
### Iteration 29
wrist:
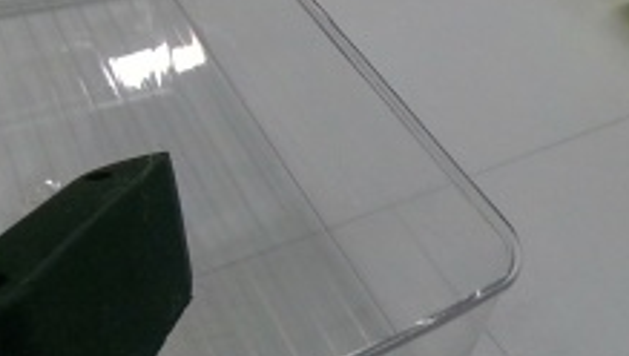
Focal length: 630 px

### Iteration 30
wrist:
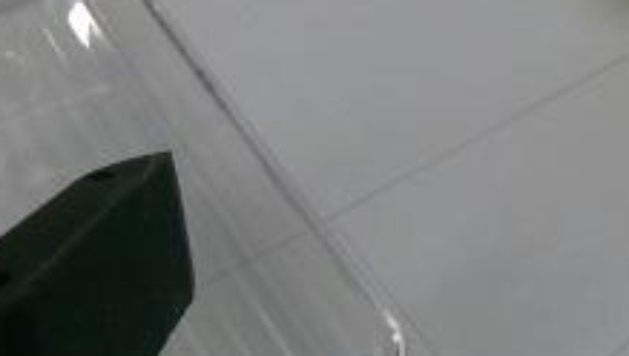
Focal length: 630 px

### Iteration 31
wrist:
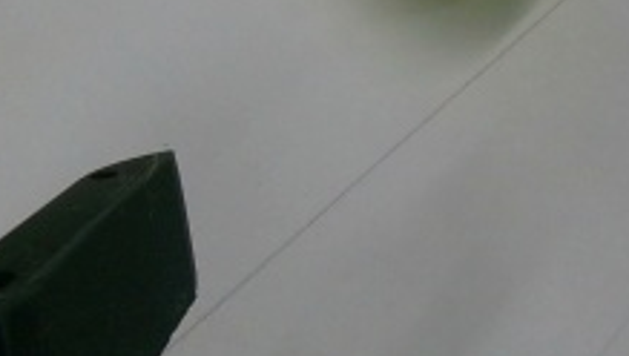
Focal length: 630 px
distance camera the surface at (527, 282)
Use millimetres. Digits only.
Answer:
183
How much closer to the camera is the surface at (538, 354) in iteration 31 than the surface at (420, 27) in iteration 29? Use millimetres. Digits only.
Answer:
132
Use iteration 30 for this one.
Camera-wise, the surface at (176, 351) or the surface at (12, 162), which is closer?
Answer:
surface at (176, 351)
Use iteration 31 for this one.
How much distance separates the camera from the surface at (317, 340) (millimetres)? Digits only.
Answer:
178
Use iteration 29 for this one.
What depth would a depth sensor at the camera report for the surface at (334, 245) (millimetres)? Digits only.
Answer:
208
